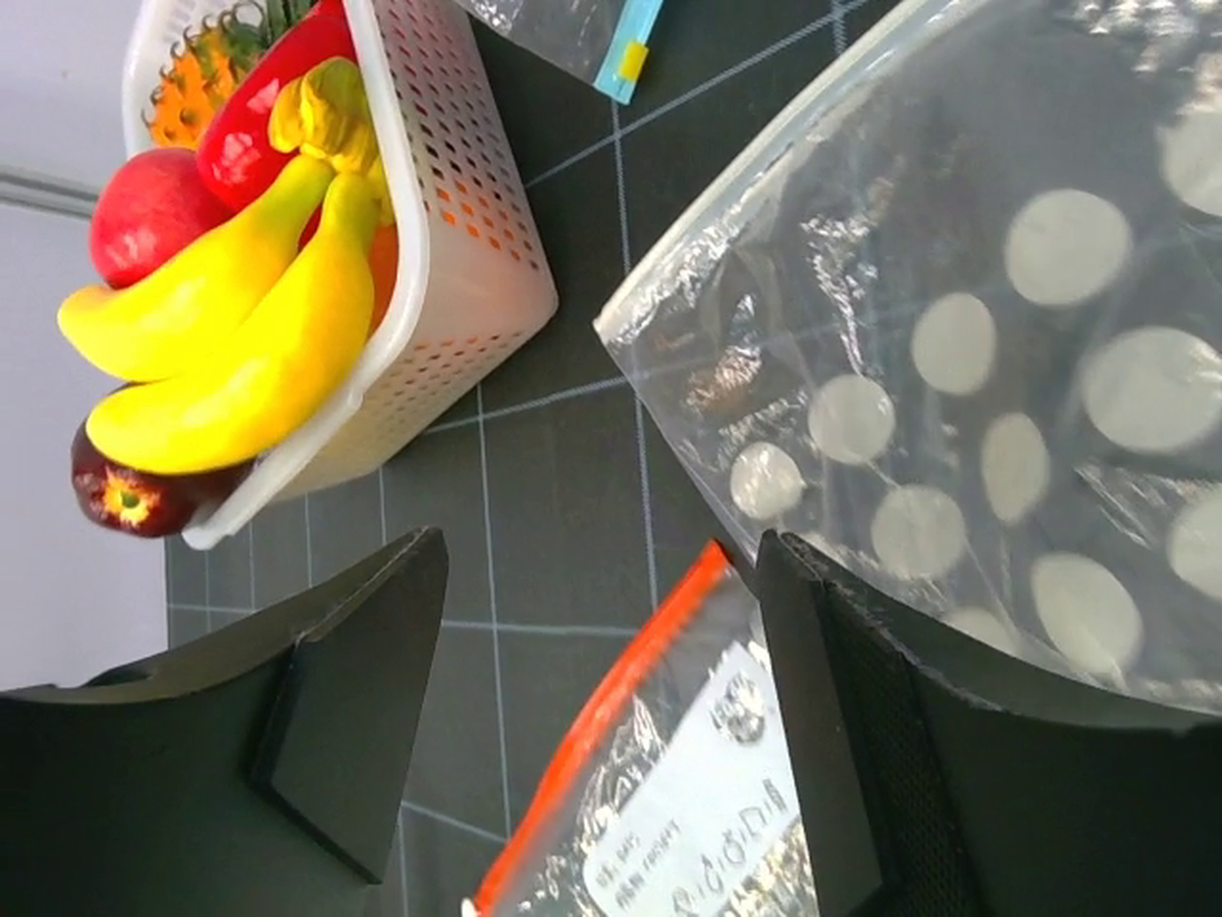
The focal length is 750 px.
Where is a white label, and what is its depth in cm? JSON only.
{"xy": [711, 810], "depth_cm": 28.8}
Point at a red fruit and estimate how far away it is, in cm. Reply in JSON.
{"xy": [155, 205], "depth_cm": 31.0}
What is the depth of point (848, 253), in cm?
24.4
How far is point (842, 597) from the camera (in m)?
0.111
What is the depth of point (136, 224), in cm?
31.1
